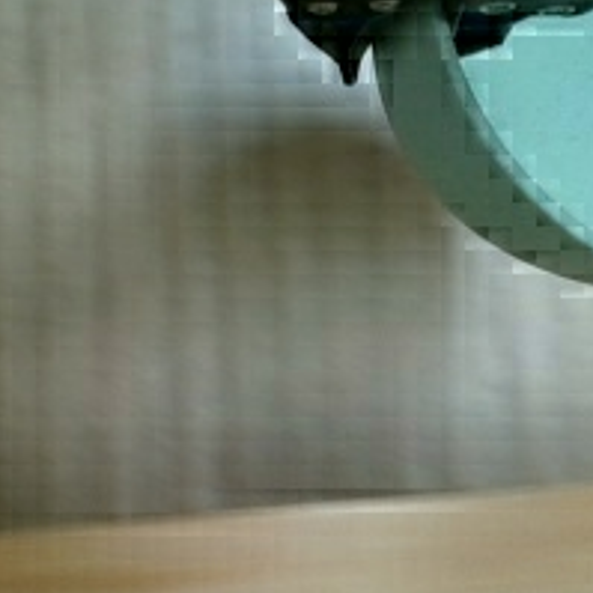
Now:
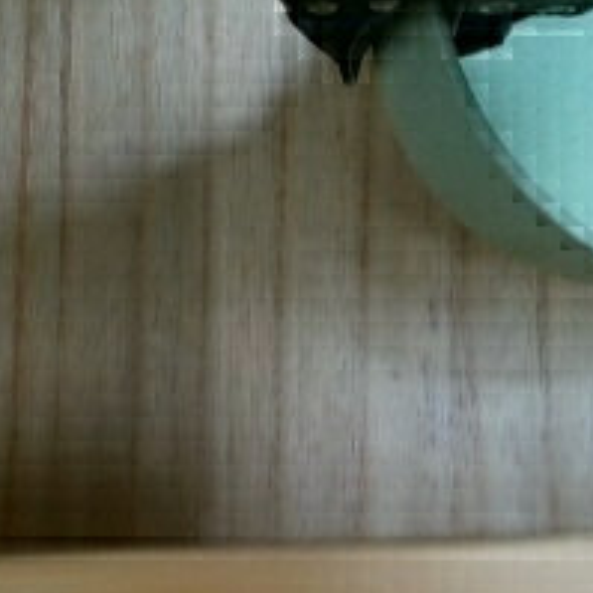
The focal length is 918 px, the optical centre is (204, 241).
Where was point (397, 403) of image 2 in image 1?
[122, 414]
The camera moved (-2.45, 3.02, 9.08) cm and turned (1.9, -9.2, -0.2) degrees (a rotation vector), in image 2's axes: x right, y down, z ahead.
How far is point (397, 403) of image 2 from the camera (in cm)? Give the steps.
Match in image 1: (122, 414)
Lens distortion: small
Without the rotation = (122, 414) rotated by (-1.9, 9.2, 0.2) degrees = (269, 445)
Disparity in x = 269 − 397 = -128 px
Pixels from centre = 269 − 204 = 65 px
Depth = (focal length × move right − pixels from centre × move ahead) ÷ disparity = (918 × (-2.45) − 65 × 9.08) ÷ (-128) = (-2249.1 − 590.2) ÷ (-128) = -2839.3 ÷ (-128) = 22.2 cm
